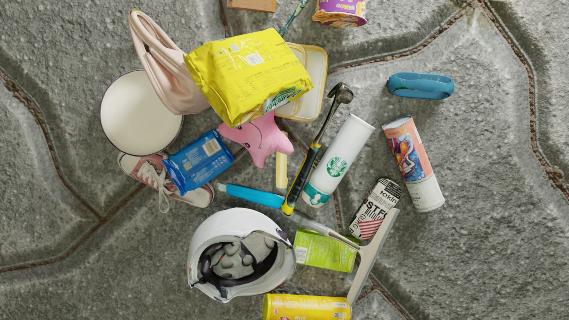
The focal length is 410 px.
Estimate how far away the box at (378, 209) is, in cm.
95.9
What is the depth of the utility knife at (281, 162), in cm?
95.7
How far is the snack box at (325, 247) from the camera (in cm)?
100.7
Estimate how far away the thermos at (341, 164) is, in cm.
92.5
